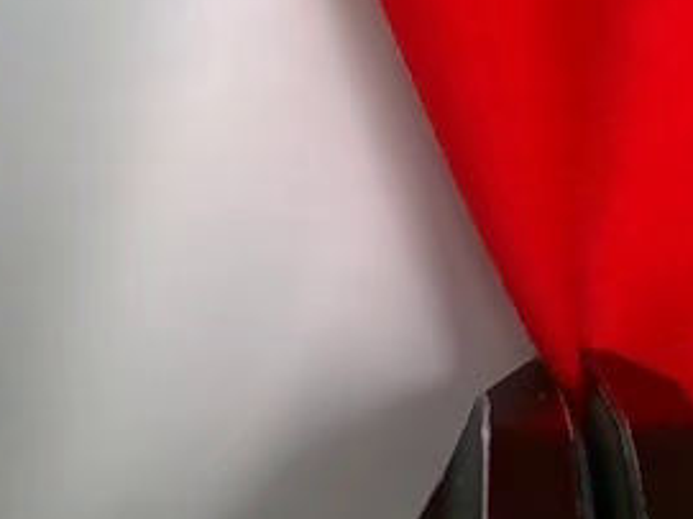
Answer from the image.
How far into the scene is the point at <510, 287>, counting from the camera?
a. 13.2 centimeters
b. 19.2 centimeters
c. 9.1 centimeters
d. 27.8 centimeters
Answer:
c
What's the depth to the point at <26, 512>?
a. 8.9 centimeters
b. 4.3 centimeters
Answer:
a
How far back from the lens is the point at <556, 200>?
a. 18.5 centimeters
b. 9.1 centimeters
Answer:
b
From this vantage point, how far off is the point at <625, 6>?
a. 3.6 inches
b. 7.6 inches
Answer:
a
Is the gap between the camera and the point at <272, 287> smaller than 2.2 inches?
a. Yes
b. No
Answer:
b
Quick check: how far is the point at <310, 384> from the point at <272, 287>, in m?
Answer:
0.010 meters
